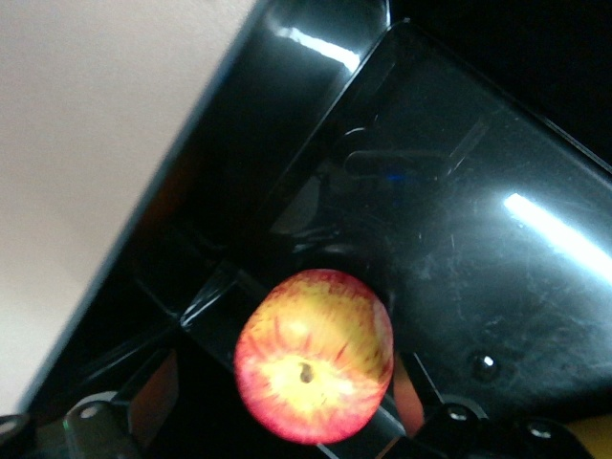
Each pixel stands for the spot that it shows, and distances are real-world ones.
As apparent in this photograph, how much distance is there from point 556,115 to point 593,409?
0.15m

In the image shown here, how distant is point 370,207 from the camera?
0.20m

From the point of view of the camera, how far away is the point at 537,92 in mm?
168

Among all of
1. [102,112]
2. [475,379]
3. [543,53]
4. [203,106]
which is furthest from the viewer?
[102,112]

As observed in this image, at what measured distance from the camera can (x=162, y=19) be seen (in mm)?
210

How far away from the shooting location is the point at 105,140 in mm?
232

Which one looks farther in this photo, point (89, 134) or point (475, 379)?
point (89, 134)

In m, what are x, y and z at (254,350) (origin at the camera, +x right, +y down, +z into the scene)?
(-0.022, 0.047, 0.150)

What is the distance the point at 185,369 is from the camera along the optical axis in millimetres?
223

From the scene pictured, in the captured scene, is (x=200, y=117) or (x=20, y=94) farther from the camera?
(x=20, y=94)

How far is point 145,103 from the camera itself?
22.1 centimetres

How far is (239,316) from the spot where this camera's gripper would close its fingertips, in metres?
0.07

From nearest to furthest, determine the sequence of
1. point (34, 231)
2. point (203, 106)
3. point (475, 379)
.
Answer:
point (203, 106), point (475, 379), point (34, 231)

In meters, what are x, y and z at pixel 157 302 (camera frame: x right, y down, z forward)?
(-0.080, 0.036, 0.195)

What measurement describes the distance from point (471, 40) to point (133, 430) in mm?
204

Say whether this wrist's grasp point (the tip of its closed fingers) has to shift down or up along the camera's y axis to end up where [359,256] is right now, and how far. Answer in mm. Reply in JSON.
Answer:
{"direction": "up", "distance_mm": 50}

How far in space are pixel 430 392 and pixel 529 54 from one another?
15.1 cm

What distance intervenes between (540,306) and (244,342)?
0.15 metres

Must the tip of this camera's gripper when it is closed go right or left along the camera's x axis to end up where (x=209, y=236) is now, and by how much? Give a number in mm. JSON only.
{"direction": "left", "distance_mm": 42}

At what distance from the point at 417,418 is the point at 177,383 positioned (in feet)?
0.31

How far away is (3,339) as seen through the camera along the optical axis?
28.6 centimetres

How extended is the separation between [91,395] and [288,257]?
11.6 centimetres

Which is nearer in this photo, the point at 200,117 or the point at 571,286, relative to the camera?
the point at 200,117

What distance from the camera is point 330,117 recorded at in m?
0.19

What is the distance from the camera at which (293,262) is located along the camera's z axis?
213 millimetres

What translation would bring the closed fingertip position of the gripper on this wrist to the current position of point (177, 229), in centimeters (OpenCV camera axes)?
(-4.9, -6.4, 0.2)

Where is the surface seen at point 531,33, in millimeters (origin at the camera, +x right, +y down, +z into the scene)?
(98, -88, 162)
